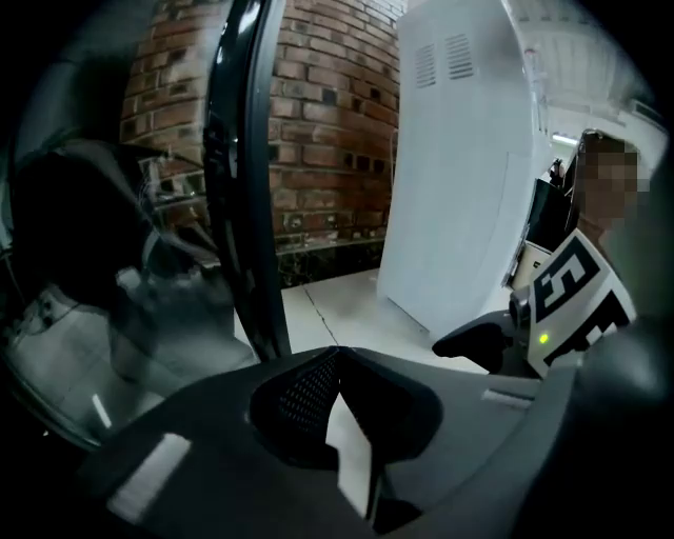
So which is further, the surface at <333, 133> or the surface at <334, 386>?
Answer: The surface at <333, 133>.
what's the real distance the surface at <468, 288> to the surface at <339, 291>
Roughly is fine.
Answer: Around 13 inches.
Which is closer: the surface at <468, 288>, the surface at <339, 291>?
Answer: The surface at <468, 288>.
Tell me: the surface at <335, 186> or the surface at <354, 214>, which is nearer the camera?
Answer: The surface at <335, 186>.
Depth reading at the surface at <370, 214>? Roughly is fine.
Answer: Around 21 inches.
In the actual world, the surface at <335, 186> is how far from the surface at <354, 214>? Roughly is fine.
Answer: Around 4 inches.
